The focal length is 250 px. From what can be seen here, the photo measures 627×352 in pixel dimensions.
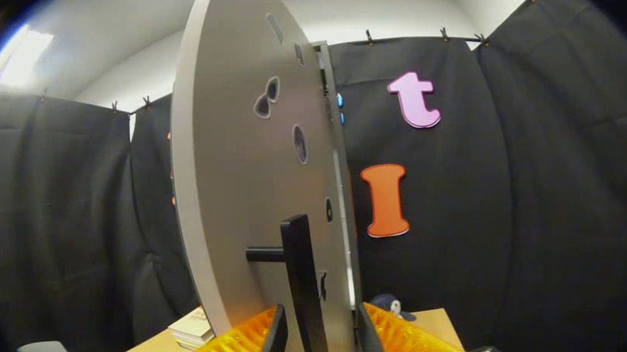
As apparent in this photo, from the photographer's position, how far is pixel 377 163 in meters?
1.058

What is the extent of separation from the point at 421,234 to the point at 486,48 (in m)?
1.156

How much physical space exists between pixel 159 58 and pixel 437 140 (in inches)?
71.08

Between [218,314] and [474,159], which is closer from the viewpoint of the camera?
[218,314]

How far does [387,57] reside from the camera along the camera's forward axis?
107.5 cm

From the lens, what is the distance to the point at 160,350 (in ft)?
1.847

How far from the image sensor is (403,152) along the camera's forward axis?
3.378 feet

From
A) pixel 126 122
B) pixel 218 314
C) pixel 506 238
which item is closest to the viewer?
pixel 218 314

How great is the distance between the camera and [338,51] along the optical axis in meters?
1.134

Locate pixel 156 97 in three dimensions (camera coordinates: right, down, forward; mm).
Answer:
(-963, -587, 1271)

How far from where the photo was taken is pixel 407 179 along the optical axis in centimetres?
101.8

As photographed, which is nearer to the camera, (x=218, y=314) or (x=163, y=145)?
(x=218, y=314)

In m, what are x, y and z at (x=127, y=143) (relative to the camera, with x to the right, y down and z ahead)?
(-1.098, -0.262, 1.185)

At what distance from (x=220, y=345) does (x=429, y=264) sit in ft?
3.582

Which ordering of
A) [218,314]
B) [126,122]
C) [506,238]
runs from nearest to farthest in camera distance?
[218,314] < [506,238] < [126,122]

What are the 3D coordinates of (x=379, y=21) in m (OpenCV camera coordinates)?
(0.359, -1.015, 1.130)

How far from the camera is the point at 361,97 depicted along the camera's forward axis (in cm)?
109.0

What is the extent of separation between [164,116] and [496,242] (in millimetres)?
1757

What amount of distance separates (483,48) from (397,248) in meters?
1.266

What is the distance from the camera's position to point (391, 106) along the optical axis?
1055 mm

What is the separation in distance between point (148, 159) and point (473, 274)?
5.634ft

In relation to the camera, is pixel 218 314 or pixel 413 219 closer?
pixel 218 314

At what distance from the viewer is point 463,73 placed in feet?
3.187
